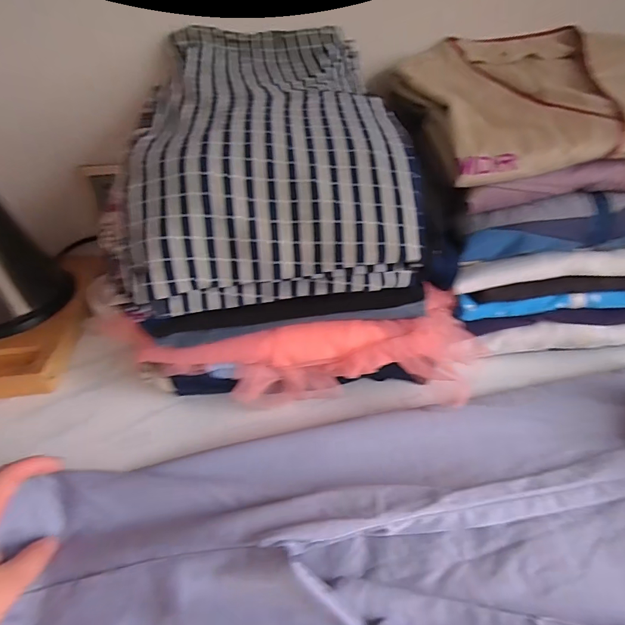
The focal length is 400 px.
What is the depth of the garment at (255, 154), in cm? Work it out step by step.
Opposite edges: (125, 177), (416, 175)
Physical size ≈ 25.7 cm
Apparent size = √((416 − 125)² + (177 − 175)²) = 291 px
Depth = focal length × physical size ÷ apparent size = 400 × 25.7 ÷ 291 = 35.3 cm
